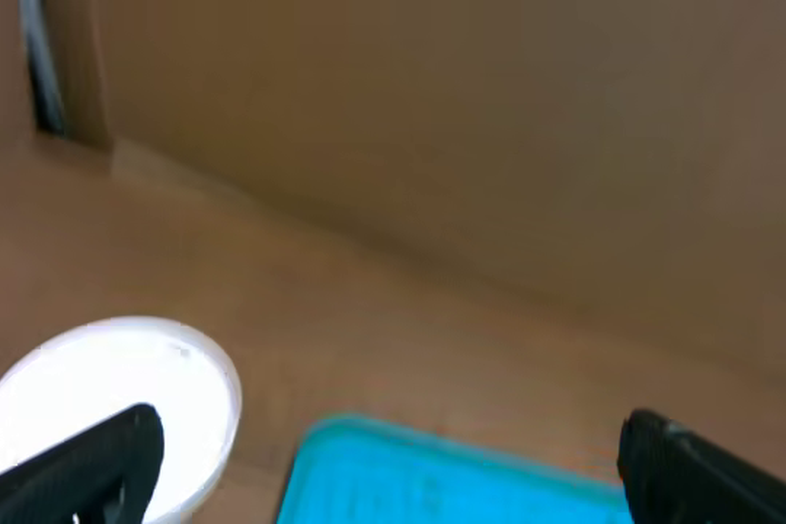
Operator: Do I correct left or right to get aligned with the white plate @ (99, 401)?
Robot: Left, judging by the image.
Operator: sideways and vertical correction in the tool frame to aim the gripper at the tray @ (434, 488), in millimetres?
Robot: It's 38mm right and 297mm down in the gripper's frame.
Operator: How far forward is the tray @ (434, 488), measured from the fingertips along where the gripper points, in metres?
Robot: Close to 0.221m.
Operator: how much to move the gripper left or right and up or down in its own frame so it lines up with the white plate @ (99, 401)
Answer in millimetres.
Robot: Move the gripper 240mm left and 199mm down.
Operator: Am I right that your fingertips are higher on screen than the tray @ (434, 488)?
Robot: Yes.
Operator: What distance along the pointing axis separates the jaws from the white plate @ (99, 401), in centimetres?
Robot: About 22.5cm.
